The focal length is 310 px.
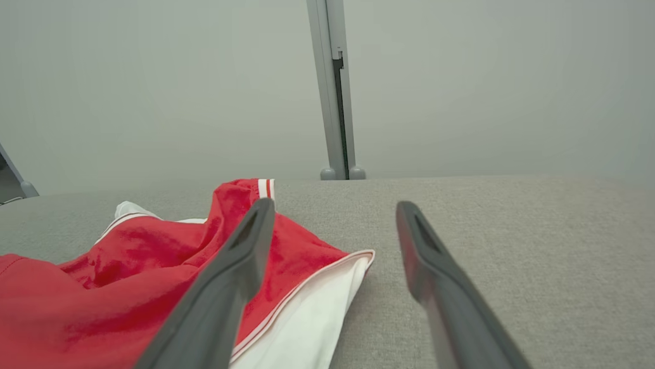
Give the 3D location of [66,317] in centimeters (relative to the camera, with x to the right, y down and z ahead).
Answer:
(-19.7, 10.1, 23.1)

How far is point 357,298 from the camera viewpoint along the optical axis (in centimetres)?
24.9

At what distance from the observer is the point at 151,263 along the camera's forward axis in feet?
0.919

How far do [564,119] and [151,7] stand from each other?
87.3 centimetres

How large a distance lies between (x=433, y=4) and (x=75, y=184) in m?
1.073

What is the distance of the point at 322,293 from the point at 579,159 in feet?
2.268

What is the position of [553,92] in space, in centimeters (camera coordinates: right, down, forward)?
(43.6, -17.8, 57.9)

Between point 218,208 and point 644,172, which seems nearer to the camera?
point 218,208

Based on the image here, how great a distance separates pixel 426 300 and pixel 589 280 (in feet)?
0.825

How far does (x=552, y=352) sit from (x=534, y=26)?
56.6 centimetres

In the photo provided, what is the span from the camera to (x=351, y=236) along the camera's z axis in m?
0.321

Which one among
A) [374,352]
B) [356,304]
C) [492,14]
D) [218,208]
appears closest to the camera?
[374,352]

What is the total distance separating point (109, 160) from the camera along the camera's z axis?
0.869 m

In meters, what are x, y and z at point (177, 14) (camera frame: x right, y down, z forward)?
(-0.311, -0.350, 0.649)

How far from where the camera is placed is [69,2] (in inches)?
26.64

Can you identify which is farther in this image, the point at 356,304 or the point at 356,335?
the point at 356,304

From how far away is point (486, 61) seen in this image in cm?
57.8

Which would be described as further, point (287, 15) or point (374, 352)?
point (287, 15)

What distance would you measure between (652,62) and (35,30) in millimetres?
1295

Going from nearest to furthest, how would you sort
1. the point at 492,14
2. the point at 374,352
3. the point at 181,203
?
1. the point at 374,352
2. the point at 181,203
3. the point at 492,14

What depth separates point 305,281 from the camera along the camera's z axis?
8.64 inches

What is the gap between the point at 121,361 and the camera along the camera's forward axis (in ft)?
0.668

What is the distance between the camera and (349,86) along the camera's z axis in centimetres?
65.4
